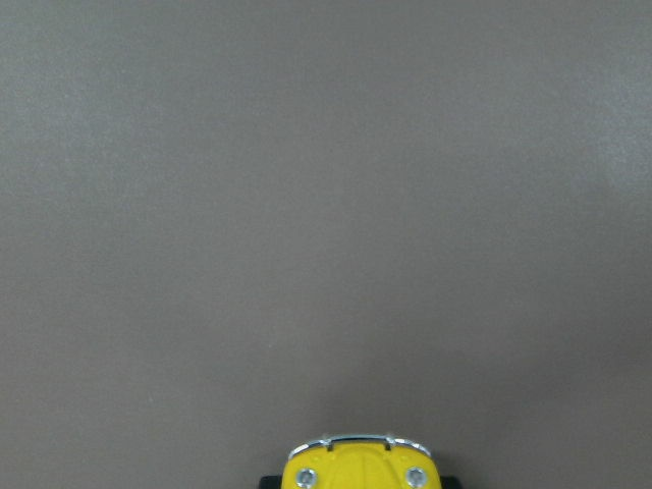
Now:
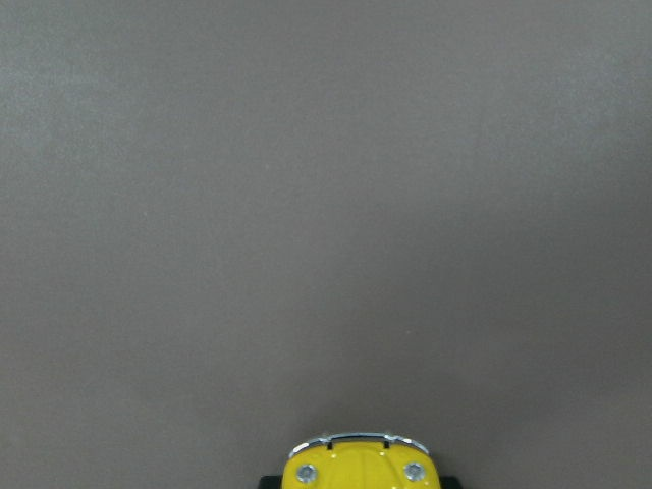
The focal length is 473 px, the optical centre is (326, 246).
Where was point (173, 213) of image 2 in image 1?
[179, 396]
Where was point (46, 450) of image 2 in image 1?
out of view
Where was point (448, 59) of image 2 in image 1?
[456, 219]
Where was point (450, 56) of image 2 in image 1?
[458, 215]
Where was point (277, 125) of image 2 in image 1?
[280, 300]
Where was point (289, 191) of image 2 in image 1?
[294, 369]
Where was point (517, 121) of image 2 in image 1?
[531, 284]
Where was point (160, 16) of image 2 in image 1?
[159, 189]
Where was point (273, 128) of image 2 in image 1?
[276, 303]
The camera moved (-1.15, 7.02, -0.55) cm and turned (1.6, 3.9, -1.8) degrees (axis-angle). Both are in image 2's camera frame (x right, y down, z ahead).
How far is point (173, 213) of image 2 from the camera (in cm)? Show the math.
Match in image 1: (179, 396)
Lens distortion: small
With the camera's turn undone = (179, 396) rotated by (-1.6, -3.9, 1.8) degrees = (136, 409)
Disparity in y = 409 − 213 = 196 px
Pixels from centre = 409 − 246 = 163 px
Depth = (focal length × move down − pixels from centre × move ahead) / disparity = (473 × 7.02 − 163 × (-0.55)) / 196 = (3320.46 − (-89.65)) / 196 = 3410.11 / 196 = 17.4 cm
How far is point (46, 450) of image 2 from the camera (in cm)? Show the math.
Match in image 1: out of view, so can't triangulate
Estimated depth ≈ 16.0 cm
